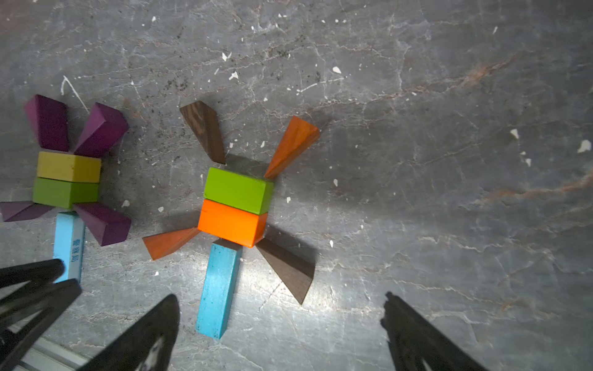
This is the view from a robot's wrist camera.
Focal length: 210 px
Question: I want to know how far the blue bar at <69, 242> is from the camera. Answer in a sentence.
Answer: In this image, the depth of the blue bar at <69, 242> is roughly 0.26 m.

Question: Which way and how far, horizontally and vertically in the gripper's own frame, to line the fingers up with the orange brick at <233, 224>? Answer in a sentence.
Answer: To center the orange brick at <233, 224> on the tool axis, the gripper moves 0.05 m left and 0.03 m down.

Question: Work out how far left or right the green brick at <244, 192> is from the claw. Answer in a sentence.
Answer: The side-to-side move that centers the gripper on the green brick at <244, 192> is 0.04 m left.

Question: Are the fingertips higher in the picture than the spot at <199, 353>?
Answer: Yes.

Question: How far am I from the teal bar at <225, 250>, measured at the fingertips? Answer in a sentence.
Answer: The distance from the fingertips to the teal bar at <225, 250> is 0.13 m.

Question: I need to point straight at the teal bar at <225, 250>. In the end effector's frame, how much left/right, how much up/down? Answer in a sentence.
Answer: To center the teal bar at <225, 250> on the tool axis, the gripper moves 0.06 m left and 0.06 m down.

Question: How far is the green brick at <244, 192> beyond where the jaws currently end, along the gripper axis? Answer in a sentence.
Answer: Moving straight along its axis, the tool tip reaches the level of the green brick at <244, 192> after 0.11 m.

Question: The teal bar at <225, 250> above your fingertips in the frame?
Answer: Yes.

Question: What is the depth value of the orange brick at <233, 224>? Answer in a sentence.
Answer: Looking through the camera, the orange brick at <233, 224> is about 0.20 m away.

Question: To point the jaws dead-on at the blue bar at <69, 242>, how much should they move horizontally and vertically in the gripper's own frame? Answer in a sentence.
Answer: In the gripper frame, pointing the fingers straight at the blue bar at <69, 242> calls for a shift of 0.27 m left and 0.09 m down.

